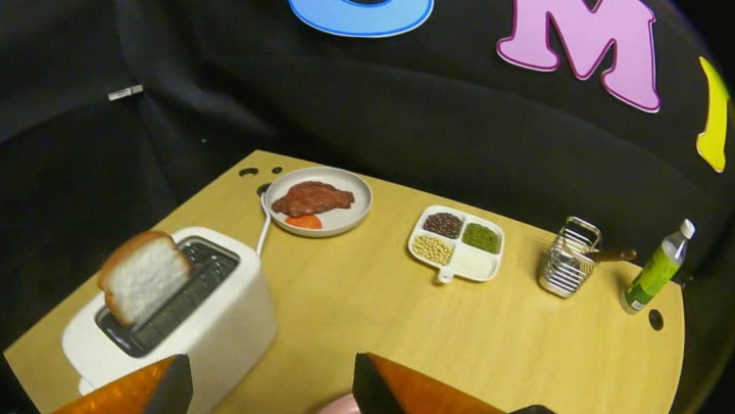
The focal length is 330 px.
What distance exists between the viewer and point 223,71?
72.3cm

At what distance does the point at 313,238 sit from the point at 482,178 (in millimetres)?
378

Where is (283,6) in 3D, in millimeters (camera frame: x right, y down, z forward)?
(-135, -477, 560)

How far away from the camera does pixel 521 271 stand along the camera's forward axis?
535mm

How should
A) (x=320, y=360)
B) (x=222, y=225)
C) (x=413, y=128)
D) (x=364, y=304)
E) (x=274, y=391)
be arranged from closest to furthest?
1. (x=274, y=391)
2. (x=320, y=360)
3. (x=364, y=304)
4. (x=222, y=225)
5. (x=413, y=128)

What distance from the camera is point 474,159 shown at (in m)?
0.66

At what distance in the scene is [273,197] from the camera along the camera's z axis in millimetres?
643

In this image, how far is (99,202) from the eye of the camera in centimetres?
72.0

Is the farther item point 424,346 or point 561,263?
point 561,263

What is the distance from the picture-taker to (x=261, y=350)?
0.36 meters

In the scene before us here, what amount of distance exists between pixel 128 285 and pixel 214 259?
0.10m

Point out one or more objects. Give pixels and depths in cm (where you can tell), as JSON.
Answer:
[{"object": "green bottle", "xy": [655, 269]}, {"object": "wire holder", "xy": [570, 259]}, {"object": "white toaster", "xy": [209, 322], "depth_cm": 24.8}, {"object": "wooden table", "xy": [532, 333], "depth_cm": 42.9}, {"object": "white plate", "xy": [350, 218], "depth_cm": 62.5}, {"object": "white divided tray", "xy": [458, 244], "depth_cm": 56.0}]

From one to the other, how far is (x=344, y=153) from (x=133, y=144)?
61.6 centimetres

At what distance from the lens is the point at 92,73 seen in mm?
587

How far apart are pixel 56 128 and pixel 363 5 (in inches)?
30.86

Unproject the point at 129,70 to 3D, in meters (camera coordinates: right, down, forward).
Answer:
(-0.624, -0.469, 0.690)

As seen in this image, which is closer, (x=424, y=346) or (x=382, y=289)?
(x=424, y=346)

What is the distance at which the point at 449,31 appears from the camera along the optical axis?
506 millimetres
